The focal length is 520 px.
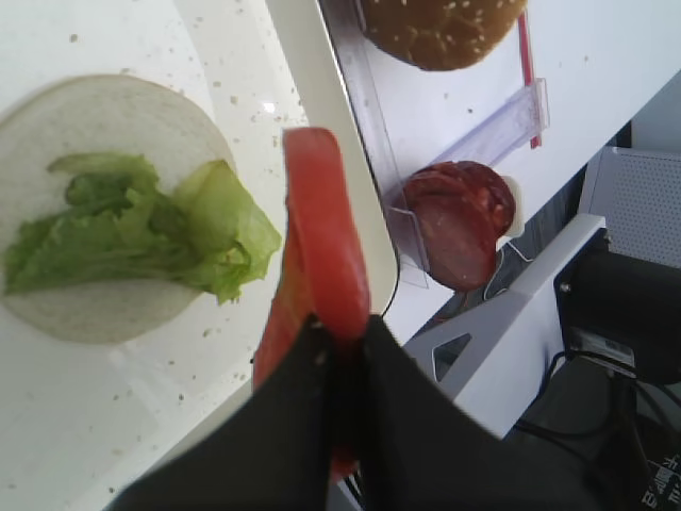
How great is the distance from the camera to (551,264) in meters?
0.41

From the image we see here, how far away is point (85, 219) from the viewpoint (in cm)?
16.2

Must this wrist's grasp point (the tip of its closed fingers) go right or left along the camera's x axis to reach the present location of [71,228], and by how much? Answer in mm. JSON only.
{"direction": "left", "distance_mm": 84}

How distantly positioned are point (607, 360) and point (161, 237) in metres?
0.34

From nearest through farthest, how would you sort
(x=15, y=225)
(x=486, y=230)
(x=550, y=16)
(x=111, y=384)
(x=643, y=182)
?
(x=15, y=225), (x=111, y=384), (x=486, y=230), (x=550, y=16), (x=643, y=182)

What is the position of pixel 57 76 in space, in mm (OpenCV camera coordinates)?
(-96, -52, 178)

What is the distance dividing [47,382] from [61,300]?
0.04 m

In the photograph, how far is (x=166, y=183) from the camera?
19.6cm

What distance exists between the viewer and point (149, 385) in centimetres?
22.6

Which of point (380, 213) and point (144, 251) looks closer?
point (144, 251)

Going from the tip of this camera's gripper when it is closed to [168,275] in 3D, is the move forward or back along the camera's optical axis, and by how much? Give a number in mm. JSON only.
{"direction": "forward", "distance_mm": 61}

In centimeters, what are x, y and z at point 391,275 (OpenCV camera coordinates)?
(2.7, 2.4, 28.2)

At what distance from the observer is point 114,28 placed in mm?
186

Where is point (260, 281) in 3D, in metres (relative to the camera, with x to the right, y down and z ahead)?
(-0.039, 0.024, 0.252)

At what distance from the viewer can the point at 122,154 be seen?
0.18 metres

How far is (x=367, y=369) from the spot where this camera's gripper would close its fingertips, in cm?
3.1

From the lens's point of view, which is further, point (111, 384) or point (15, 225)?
point (111, 384)

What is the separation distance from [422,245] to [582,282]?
7.88 inches

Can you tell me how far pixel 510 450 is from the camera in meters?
0.07

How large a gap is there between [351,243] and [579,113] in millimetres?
387

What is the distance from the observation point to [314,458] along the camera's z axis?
6.4 centimetres

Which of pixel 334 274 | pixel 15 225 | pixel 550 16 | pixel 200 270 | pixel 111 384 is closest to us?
pixel 334 274

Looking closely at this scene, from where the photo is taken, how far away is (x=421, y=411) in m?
0.08

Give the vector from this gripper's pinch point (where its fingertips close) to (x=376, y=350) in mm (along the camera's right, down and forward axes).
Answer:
(5, -6, -24)

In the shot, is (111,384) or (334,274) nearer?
(334,274)

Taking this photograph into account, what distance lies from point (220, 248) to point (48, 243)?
5.5 cm

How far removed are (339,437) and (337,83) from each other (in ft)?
0.54
